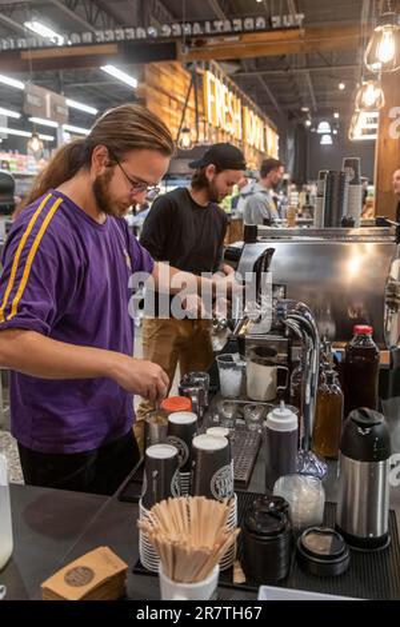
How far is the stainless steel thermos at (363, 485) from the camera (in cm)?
110.4
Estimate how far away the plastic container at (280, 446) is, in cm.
133.2
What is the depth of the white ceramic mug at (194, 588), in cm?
80.2
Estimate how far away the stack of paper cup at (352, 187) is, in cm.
286.5
